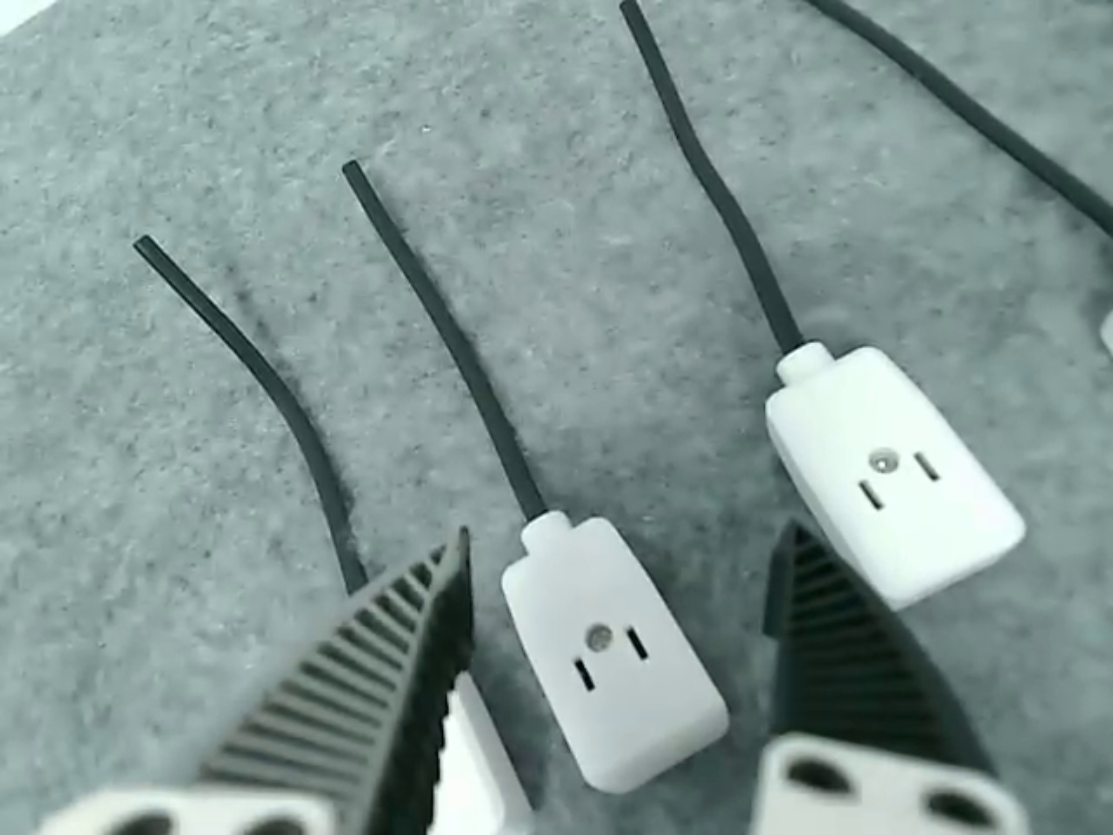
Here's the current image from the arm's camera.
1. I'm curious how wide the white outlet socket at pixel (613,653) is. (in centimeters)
3.0 cm.
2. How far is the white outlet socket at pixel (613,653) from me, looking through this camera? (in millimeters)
157 mm.
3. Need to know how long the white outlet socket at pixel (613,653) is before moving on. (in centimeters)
5.8 cm.
